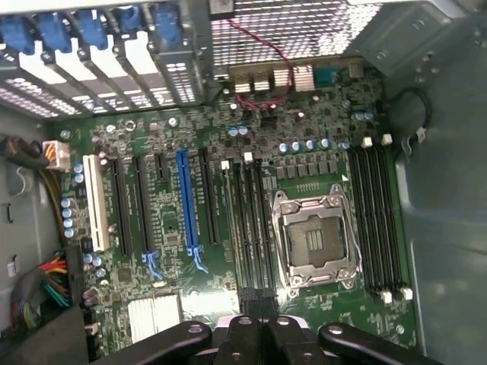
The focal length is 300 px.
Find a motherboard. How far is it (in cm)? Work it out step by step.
Location: (198, 207)
Edges: (82, 249), (398, 207)
Span in pixels = sqrt((398 - 82)**2 + (249 - 207)**2) = 319 px
Actual span ~ 30.7 cm
Distance = focal length * actual span / span in pixels = 300 * 30.7 / 319 = 28.9 cm
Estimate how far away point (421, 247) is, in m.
0.277
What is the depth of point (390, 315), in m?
0.296
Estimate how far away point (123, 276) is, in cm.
27.9
